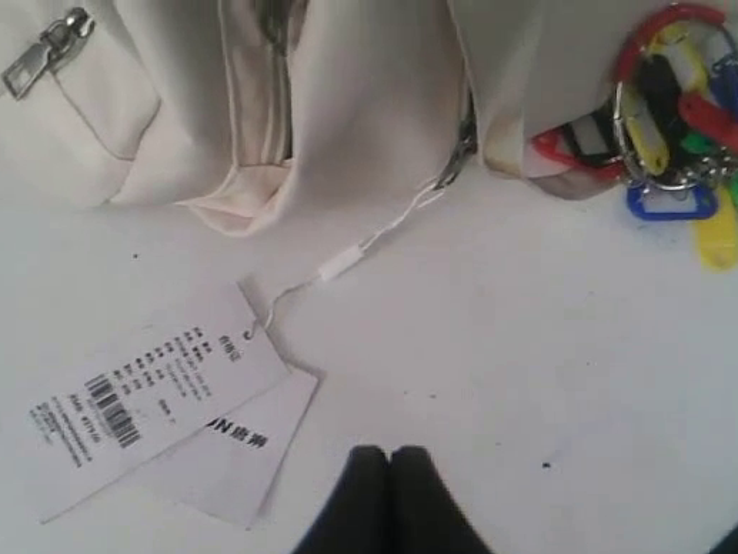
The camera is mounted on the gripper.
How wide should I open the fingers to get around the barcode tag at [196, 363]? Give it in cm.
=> 4.7 cm
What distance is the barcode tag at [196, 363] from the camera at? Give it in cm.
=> 29.1 cm
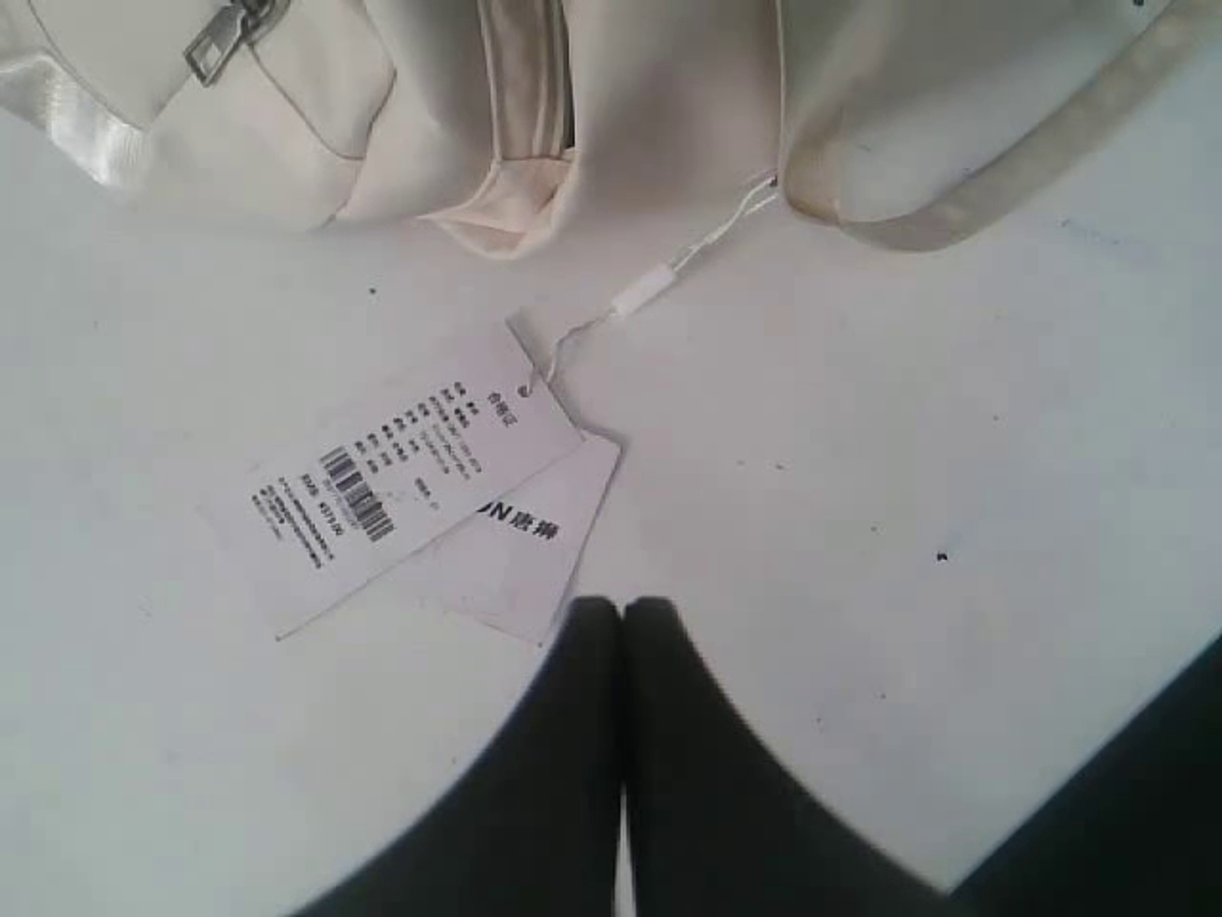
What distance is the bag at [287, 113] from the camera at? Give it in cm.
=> 23.8 cm
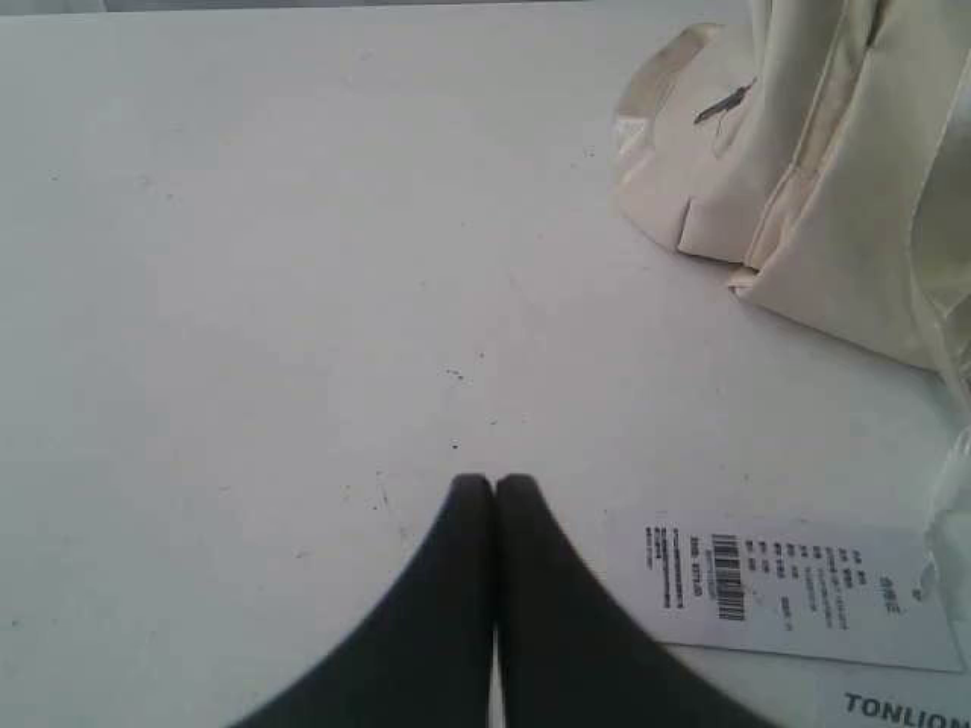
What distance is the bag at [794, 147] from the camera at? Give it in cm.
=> 31.0 cm
